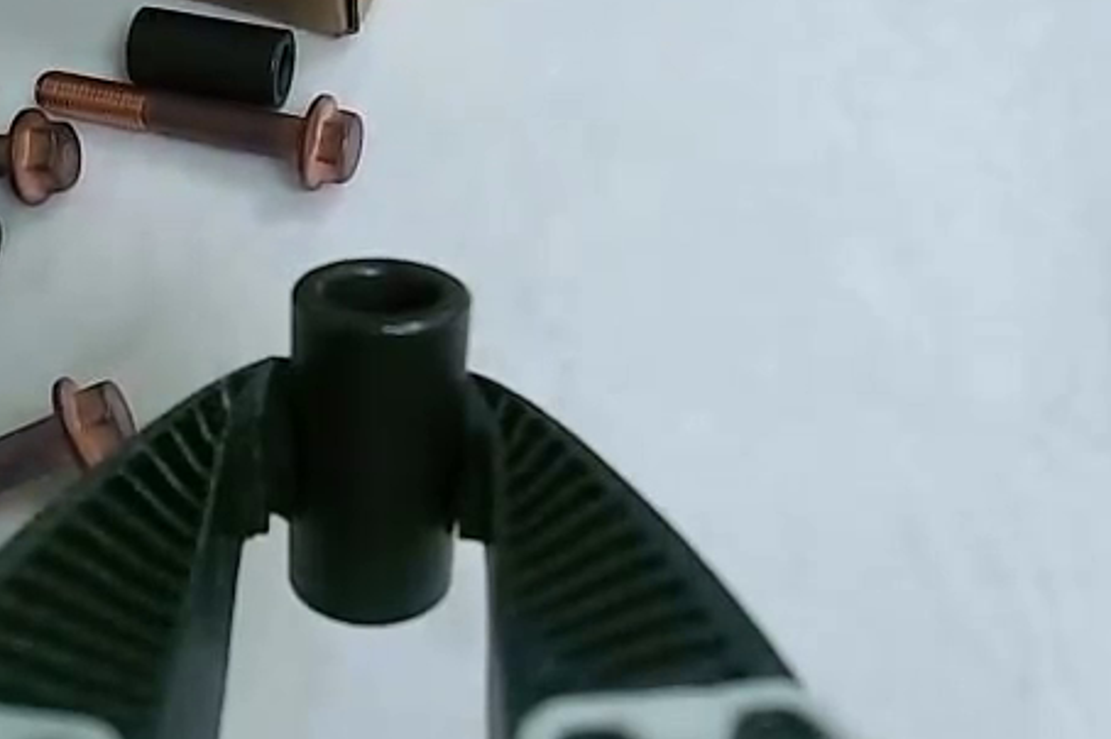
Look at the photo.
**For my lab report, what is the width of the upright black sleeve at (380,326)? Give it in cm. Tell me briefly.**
Looks like 2.0 cm.

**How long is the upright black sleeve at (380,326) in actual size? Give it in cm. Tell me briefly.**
About 4.6 cm, I think.

